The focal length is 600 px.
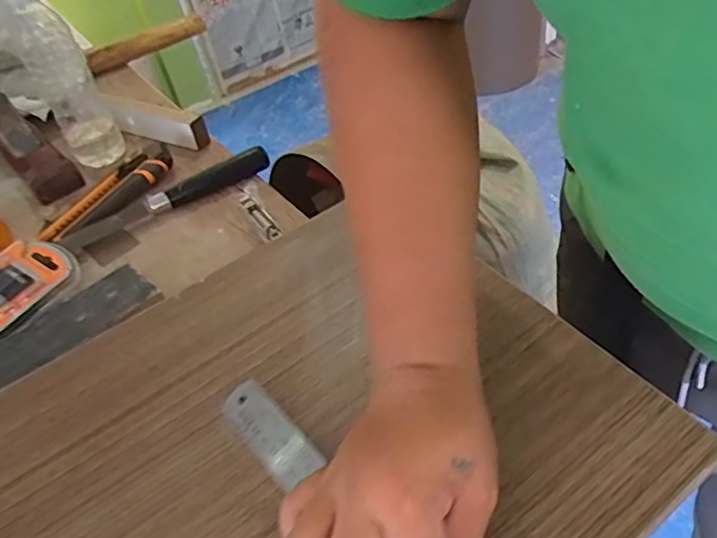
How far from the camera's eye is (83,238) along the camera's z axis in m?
0.591

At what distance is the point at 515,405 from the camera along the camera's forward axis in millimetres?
372

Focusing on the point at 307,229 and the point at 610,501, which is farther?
the point at 307,229

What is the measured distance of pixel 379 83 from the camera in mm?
344

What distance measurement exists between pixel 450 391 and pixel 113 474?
221 mm

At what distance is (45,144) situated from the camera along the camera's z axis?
28.30 inches

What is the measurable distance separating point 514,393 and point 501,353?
3.2cm

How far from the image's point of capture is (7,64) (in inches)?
31.50

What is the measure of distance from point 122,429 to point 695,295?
1.174 feet

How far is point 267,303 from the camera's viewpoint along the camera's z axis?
1.514 feet

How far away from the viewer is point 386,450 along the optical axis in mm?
291

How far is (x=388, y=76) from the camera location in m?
0.346

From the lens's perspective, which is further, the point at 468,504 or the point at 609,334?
the point at 609,334

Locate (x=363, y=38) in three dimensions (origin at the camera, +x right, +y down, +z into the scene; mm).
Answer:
(3, -129, 343)

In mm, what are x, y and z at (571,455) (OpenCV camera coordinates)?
(126, 109, 344)

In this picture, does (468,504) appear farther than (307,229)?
No

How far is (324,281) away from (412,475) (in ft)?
0.703

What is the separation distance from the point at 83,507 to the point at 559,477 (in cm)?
28.2

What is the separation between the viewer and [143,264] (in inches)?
22.39

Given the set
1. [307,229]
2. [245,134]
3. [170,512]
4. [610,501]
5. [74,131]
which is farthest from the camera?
[245,134]

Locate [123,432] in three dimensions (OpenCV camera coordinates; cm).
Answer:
(-15.2, 10.7, 40.1)

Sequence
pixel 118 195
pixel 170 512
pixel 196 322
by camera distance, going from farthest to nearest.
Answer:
pixel 118 195
pixel 196 322
pixel 170 512

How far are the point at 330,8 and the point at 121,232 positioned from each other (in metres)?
0.348
